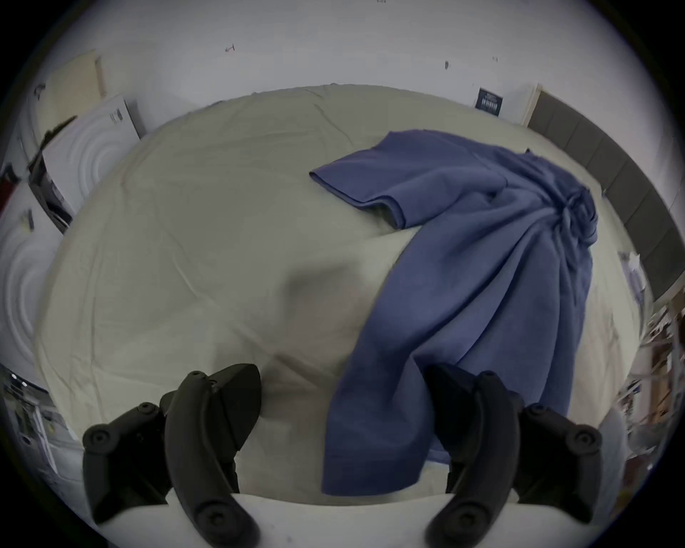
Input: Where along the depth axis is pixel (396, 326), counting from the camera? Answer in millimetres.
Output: around 131 mm
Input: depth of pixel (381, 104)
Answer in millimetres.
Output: around 334 mm
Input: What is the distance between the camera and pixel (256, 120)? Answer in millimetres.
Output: around 303 mm
